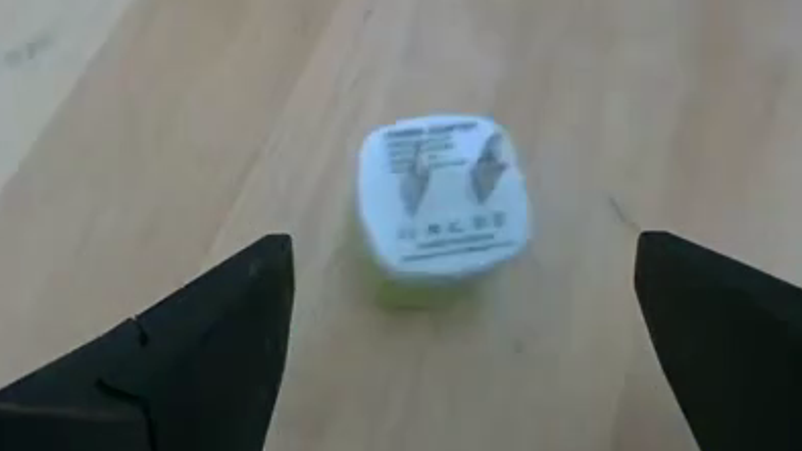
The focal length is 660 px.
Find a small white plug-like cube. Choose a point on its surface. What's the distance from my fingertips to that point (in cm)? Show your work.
Where the fingertips would meet: pixel (462, 254), depth ≈ 11.0 cm
Small white plug-like cube: pixel (443, 209), depth ≈ 12.2 cm
Forward = object depth - fingertip depth = 12.2 - 11.0 = 1.2 cm
Right of the fingertips ≈ -0.2 cm
Down from the fingertips ≈ -0.6 cm
Distance = sqrt(forward^2 + right^2 + down^2) = sqrt(1.2^2 + (-0.2)^2 + (-0.6)^2) = 1.4 cm
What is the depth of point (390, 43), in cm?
17.7
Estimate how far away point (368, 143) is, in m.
0.128
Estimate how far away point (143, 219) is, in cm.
15.0
